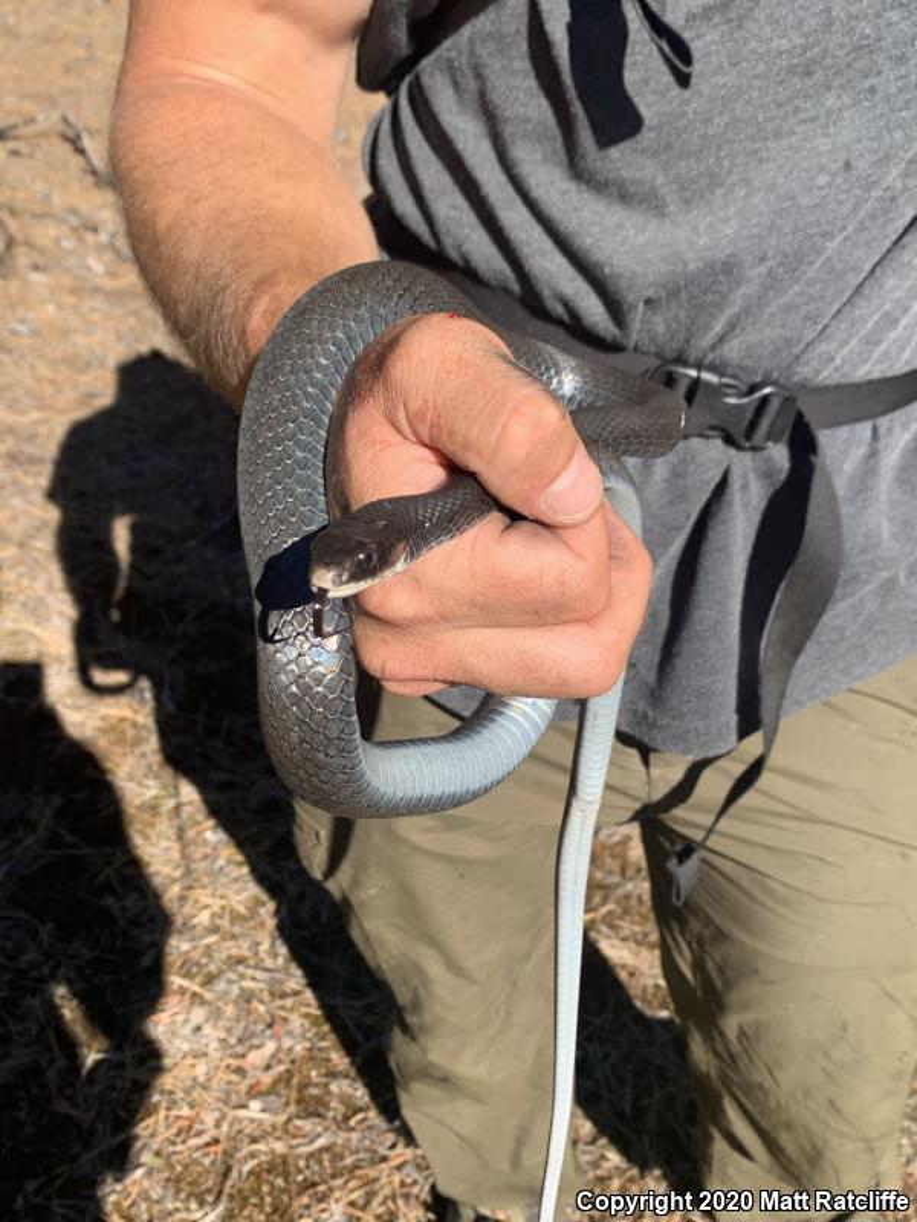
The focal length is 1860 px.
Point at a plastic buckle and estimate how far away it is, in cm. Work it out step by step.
Pixel: (729, 405)
Edge pixels: (650, 376), (789, 428)
Apparent size = √((789 - 650)² + (428 - 376)²) = 148 px
Physical size ≈ 6.4 cm
Depth = focal length · physical size / apparent size = 1860 · 6.4 / 148 = 80.4 cm
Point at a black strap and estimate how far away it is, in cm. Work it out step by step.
Pixel: (781, 633)
Edge pixels: (680, 903), (809, 422)
Apparent size = √((809 - 680)² + (903 - 422)²) = 498 px
Physical size ≈ 21.6 cm
Depth = focal length · physical size / apparent size = 1860 · 21.6 / 498 = 80.7 cm
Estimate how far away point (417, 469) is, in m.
0.68
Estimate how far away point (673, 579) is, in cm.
85.5
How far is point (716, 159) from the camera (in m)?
0.77
